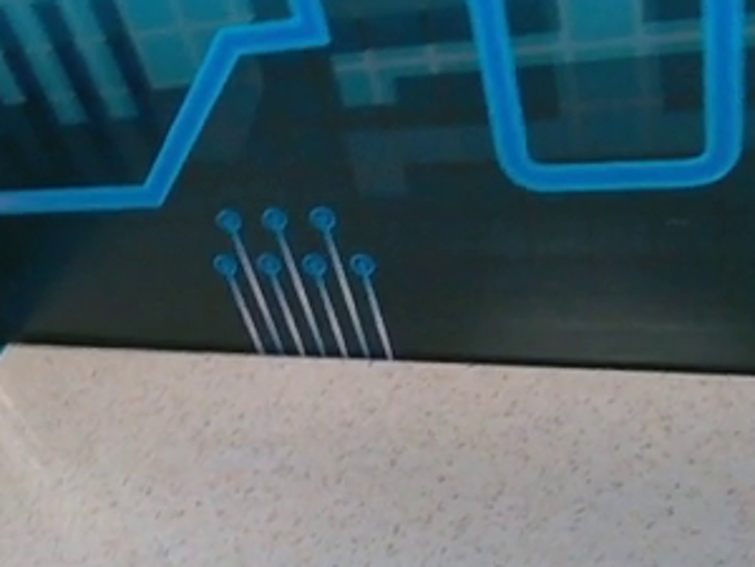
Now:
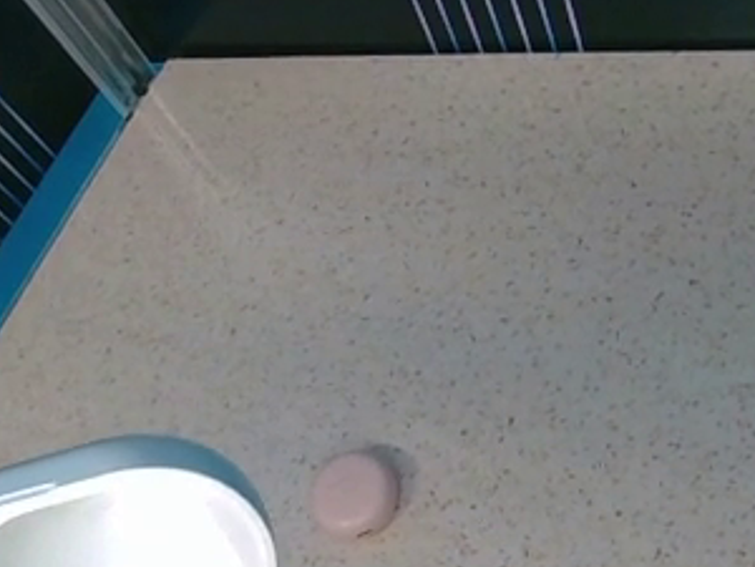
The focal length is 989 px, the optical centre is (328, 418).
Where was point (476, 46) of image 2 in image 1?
[298, 350]
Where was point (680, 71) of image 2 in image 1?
[476, 382]
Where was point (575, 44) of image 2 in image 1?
[385, 353]
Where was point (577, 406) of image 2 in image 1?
out of view
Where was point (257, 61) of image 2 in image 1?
[95, 352]
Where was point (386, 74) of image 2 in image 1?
[217, 371]
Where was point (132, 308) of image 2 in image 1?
out of view
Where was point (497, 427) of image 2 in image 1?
out of view
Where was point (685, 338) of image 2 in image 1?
out of view
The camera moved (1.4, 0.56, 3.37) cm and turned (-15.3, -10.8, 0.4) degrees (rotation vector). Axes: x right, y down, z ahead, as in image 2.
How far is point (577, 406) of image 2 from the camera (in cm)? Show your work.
Same point in image 1: out of view, so can't triangulate
Depth: about 51.6 cm
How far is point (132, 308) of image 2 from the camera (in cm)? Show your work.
Same point in image 1: out of view, so can't triangulate
Depth: about 71.0 cm
